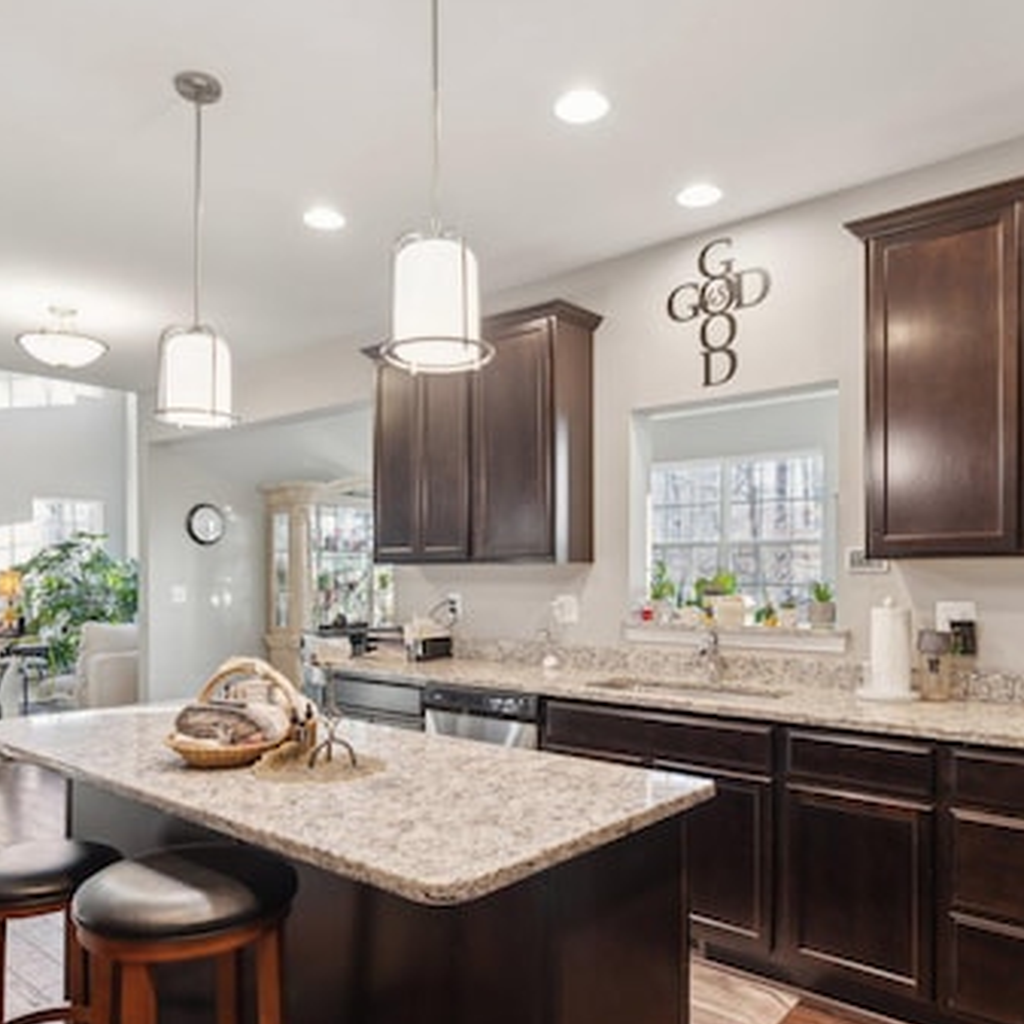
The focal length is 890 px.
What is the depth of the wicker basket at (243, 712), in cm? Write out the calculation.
Edge pixels: (172, 724), (319, 723)
Actual span ~ 34.4 cm
Span in pixels = sqrt((319 - 172)**2 + (724 - 723)**2) = 147 px
Distance from the camera = focal length * actual span / span in pixels = 890 * 34.4 / 147 = 208.3 cm
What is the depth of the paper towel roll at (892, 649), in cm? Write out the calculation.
Edge pixels: (889, 597), (889, 700)
Actual span ~ 34.5 cm
Span in pixels = 700 - 597 = 103 px
Distance from the camera = focal length * actual span / span in pixels = 890 * 34.5 / 103 = 298.1 cm
